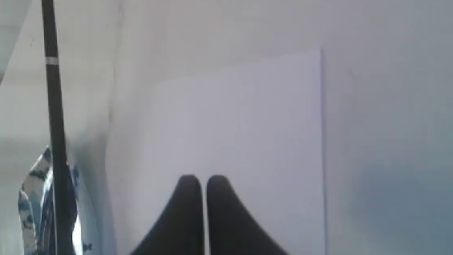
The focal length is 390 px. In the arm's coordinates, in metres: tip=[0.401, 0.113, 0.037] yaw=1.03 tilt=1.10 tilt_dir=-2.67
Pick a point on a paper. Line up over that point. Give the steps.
Paper: pixel (260, 127)
Going straight down, the gripper lands at: (293, 206)
Offset right in the image ~ -0.017 m
Offset up in the image ~ 0.028 m
Image right, in the arm's axes = (cos(yaw), sin(yaw)) = (cos(1.03), sin(1.03)) = (0.515, 0.857)
Image up, in the arm's axes = (-sin(yaw), cos(yaw)) = (-0.857, 0.515)
Move = offset right * image right + offset up * image up = -0.017 * (0.515, 0.857) + 0.028 * (-0.857, 0.515) = (-0.033, 0.000) m
New position = tip + move = (0.401, 0.113) + (-0.033, 0.000) = (0.368, 0.113) m
Distance to move = sqrt((-0.033)**2 + 0.000**2) = 0.033 m
Lined up already (within 0.02 m)? 0.033 >= 0.02, so no
